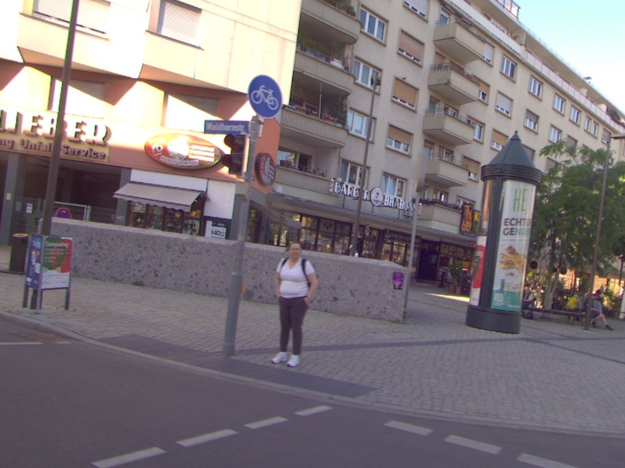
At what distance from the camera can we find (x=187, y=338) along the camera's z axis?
9.26 m

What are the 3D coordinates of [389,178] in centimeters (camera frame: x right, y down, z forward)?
(475, -327, 3107)

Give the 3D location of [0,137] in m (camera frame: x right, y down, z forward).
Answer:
(-11.95, -3.53, 22.24)

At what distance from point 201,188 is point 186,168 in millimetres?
923

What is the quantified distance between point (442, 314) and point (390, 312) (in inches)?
221

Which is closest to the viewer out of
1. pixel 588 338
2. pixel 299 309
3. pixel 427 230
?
pixel 299 309

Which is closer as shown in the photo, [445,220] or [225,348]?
[225,348]

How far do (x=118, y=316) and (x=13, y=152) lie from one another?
14.7 metres

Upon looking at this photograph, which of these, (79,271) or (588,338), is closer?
(79,271)

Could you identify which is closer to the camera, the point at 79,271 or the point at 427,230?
the point at 79,271

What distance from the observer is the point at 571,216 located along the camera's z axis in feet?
60.8

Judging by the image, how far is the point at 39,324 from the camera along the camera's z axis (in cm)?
919

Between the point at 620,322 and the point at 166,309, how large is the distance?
85.5 feet

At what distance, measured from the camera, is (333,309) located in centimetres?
1304

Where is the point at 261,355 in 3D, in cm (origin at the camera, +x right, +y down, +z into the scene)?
(-81, 192, 845)

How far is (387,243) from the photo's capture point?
31134 millimetres

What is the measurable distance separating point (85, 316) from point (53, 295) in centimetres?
88

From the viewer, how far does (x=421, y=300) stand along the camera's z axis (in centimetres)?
2279

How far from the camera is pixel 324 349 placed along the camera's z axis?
30.9 ft

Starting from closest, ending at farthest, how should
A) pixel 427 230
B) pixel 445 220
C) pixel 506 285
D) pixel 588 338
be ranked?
pixel 506 285, pixel 588 338, pixel 427 230, pixel 445 220

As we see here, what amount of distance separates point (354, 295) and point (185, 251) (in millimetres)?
4440

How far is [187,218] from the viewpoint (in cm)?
2120

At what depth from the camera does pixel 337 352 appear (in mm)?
9298
